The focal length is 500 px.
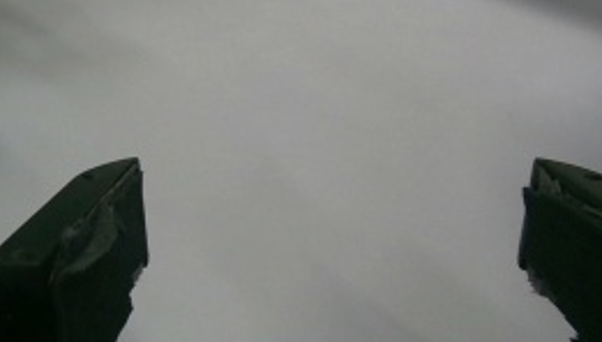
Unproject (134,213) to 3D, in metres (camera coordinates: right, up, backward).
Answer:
(-0.029, -0.008, -0.088)

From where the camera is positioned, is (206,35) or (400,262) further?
(206,35)

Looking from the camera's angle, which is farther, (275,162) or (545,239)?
(275,162)

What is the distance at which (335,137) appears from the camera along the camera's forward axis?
20.9 centimetres

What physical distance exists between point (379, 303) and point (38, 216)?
123 millimetres

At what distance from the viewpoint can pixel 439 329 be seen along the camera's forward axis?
0.533 ft

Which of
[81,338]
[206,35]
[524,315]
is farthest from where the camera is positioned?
[206,35]

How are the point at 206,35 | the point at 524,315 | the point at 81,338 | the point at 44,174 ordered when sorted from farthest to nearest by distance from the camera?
the point at 206,35 > the point at 44,174 > the point at 524,315 > the point at 81,338

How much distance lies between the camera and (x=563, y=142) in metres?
0.190

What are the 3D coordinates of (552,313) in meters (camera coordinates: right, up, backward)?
(0.079, -0.045, -0.160)

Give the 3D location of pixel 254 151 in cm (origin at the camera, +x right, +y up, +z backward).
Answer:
(-2.0, 0.8, -21.1)

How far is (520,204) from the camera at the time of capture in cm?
18.1

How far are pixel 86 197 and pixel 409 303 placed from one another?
12.1 centimetres

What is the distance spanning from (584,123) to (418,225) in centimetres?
7.7

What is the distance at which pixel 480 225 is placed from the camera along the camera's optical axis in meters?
0.179

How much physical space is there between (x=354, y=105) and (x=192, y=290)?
0.330 feet

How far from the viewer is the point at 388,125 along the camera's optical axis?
0.207 meters

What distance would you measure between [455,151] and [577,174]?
0.363 ft

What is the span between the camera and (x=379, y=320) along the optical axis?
167mm

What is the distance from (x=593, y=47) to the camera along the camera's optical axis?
21.1 centimetres

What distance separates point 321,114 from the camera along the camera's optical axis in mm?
216

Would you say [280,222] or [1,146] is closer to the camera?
[280,222]

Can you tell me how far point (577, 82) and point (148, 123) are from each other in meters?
0.184
